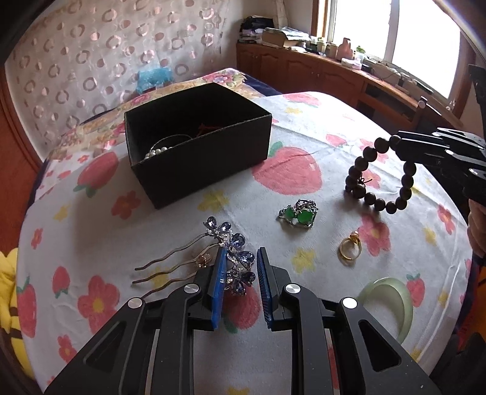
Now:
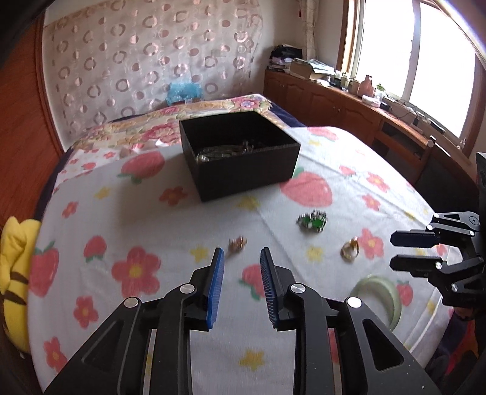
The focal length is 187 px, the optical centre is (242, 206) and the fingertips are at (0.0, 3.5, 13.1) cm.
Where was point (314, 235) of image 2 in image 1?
[302, 233]
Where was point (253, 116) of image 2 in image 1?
[213, 88]
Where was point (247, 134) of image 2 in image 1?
[207, 112]
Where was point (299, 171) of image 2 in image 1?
[276, 147]
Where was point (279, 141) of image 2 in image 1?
[249, 114]
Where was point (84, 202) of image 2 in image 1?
[47, 227]
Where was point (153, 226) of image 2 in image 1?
[108, 248]
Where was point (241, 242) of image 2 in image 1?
[204, 260]
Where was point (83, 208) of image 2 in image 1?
[46, 235]
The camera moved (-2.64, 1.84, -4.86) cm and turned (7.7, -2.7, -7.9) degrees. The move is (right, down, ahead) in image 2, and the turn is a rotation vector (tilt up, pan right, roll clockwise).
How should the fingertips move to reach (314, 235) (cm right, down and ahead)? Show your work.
Same point in image 1: (302, 233)
Lens distortion: small
Without the rotation = (302, 233) rotated by (-7.7, 2.7, 7.9) degrees = (308, 269)
Disparity in y = 269 − 235 = 34 px
Pixels from centre = 269 − 206 = 63 px
Depth = (focal length × move down − pixels from centre × move ahead) / disparity = (187 × 1.84 − 63 × (-4.86)) / 34 = (344.08 − (-306.18)) / 34 = 650.26 / 34 = 19.1 cm
Right of the camera ≈ 7.8 cm
Down from the camera ≈ 3.1 cm
Offset = (right, down, depth) − fingertips = (7.8, 3.1, 19.1) − (0.0, 3.5, 13.1) = (7.8, -0.4, 6.0) cm
If I closed now, would that point be between the fingertips? no
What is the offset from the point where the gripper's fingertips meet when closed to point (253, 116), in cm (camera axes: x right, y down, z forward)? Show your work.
Same point in image 1: (213, 88)
Lens distortion: too large to triangulate
Depth ≈ 28.1 cm
Right of the camera ≈ 1.8 cm
Down from the camera ≈ -14.8 cm
Offset = (right, down, depth) − fingertips = (1.8, -14.8, 28.1) − (0.0, 3.5, 13.1) = (1.8, -18.3, 15.0) cm
If I closed now, would that point be between the fingertips? no
